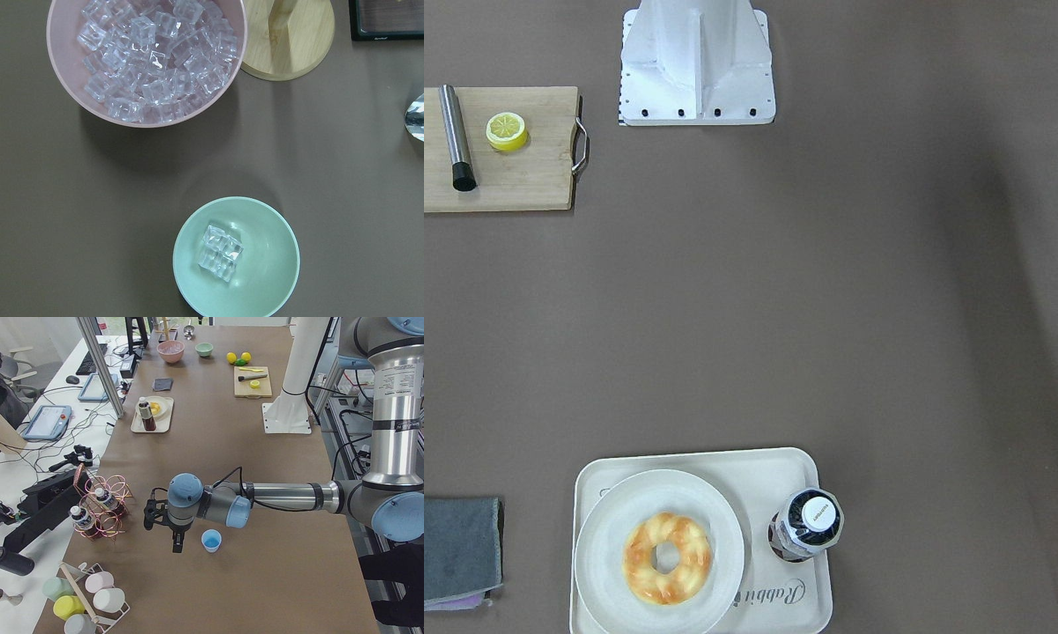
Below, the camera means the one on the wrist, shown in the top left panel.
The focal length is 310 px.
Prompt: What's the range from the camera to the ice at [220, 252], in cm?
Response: Close to 37.3cm.

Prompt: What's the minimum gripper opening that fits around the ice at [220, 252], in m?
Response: 0.043m, roughly.

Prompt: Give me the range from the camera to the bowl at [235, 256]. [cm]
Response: Around 37.3cm.

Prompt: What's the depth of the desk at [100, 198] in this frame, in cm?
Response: Looks like 38.7cm.

